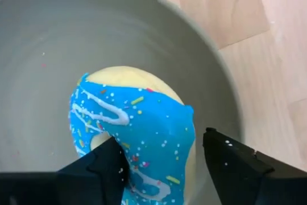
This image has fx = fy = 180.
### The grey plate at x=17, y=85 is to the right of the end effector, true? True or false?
false

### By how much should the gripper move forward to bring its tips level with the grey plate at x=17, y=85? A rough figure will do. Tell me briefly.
Around 34 millimetres to go.

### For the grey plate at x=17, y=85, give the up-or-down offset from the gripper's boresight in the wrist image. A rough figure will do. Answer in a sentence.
Shift 21 millimetres up to line up.

